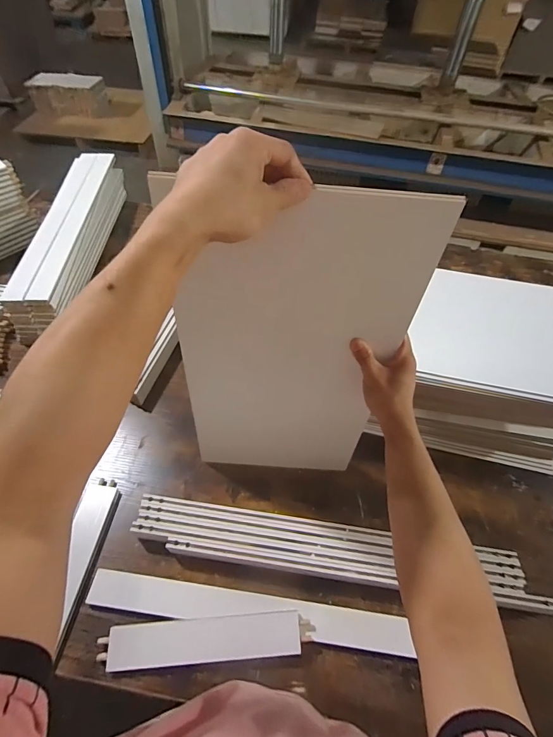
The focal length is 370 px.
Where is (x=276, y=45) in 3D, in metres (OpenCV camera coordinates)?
(0.002, -1.857, 2.129)

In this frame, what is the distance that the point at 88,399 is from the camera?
25.2cm

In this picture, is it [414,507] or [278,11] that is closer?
[414,507]

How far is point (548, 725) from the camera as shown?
0.528 meters

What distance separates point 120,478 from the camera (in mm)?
727

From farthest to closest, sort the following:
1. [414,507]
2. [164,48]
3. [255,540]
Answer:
[164,48], [255,540], [414,507]

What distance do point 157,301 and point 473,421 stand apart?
0.733 metres

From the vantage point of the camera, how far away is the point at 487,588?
363mm

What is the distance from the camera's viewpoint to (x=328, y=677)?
55.6 cm

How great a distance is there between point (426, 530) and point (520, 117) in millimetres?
2622

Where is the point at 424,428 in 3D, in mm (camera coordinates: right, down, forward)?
(319, 130, 797)

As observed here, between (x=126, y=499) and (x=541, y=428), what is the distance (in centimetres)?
83.2

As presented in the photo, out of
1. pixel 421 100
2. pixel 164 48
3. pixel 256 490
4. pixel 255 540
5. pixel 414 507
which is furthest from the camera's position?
pixel 421 100

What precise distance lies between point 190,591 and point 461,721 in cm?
46.2

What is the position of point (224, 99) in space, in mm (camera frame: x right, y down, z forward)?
(-314, -1619, 2230)

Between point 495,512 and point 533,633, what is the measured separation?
20.0 centimetres

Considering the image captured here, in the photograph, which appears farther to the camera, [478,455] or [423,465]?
[478,455]

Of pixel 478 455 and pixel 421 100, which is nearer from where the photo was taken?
pixel 478 455

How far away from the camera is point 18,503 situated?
223 mm

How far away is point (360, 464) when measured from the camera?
775 millimetres

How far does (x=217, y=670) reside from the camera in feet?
1.832

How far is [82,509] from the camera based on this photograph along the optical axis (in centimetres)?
67.0

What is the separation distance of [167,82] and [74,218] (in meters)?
1.557
